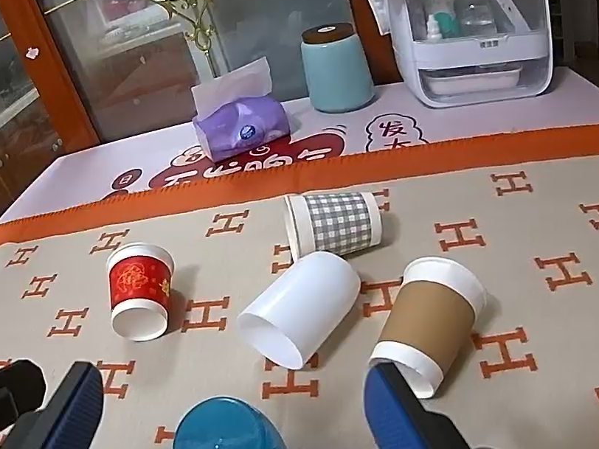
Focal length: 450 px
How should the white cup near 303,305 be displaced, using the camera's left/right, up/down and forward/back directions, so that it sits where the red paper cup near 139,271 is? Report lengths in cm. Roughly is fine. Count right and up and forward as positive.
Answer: [-14, 2, 9]
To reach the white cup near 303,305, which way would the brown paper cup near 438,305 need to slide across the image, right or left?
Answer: left
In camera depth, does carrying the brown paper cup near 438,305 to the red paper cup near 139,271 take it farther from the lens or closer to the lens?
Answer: farther
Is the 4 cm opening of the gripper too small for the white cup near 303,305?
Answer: yes
